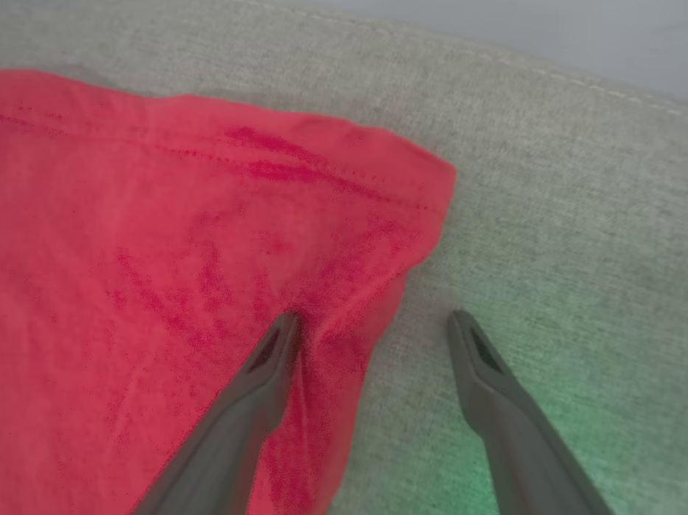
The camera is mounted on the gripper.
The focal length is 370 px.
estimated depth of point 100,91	13.7 cm
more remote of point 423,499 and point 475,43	point 475,43
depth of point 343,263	11.1 cm
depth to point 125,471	11.0 cm
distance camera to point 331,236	11.4 cm
